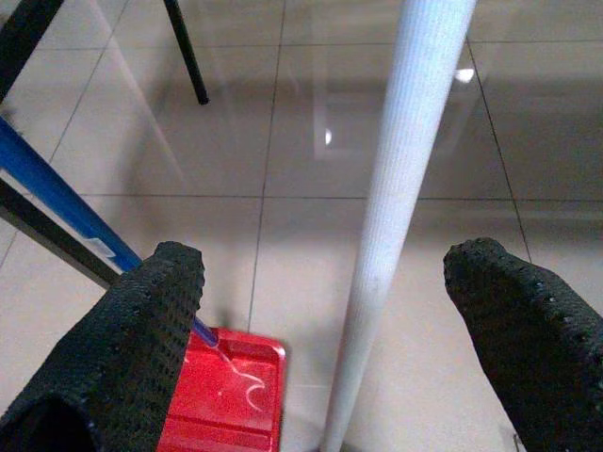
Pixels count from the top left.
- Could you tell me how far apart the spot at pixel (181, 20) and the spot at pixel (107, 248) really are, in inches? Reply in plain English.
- The real-world distance between the spot at pixel (181, 20) and the spot at pixel (107, 248) is approximately 27.7 inches.
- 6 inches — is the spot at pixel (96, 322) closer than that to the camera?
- Yes.
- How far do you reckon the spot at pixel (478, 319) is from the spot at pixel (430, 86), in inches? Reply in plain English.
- The vector from the spot at pixel (478, 319) to the spot at pixel (430, 86) has a length of 2.8 inches.
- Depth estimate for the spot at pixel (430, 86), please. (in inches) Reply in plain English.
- The distance from the camera to the spot at pixel (430, 86) comes out to 4.6 inches.
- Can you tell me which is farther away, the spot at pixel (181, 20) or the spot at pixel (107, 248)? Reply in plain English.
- Between the spot at pixel (181, 20) and the spot at pixel (107, 248), the more distant from the lens is the spot at pixel (181, 20).
